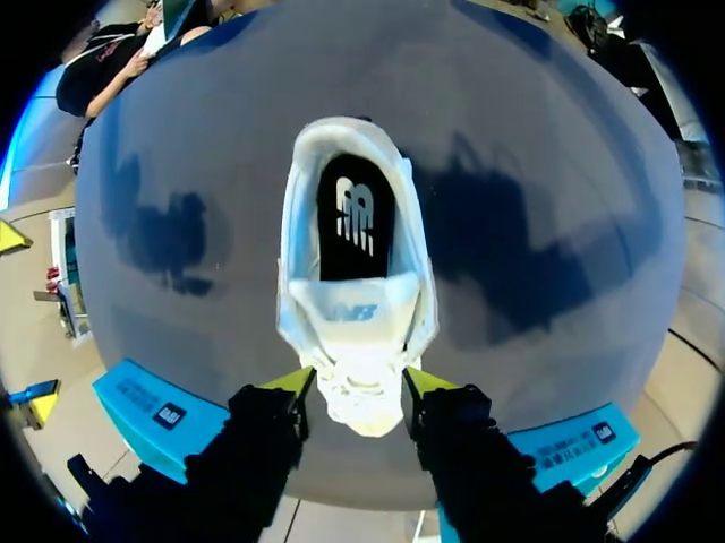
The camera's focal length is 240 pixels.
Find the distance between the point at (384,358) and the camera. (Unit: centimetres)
Looks like 14 cm.

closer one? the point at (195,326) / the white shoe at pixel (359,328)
It's the white shoe at pixel (359,328).

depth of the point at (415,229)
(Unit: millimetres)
132 mm, roughly.

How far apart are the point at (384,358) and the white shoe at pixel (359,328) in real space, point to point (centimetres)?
~3 cm

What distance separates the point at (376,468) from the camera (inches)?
12 in.

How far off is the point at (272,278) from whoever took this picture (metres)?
Depth: 0.24 m.

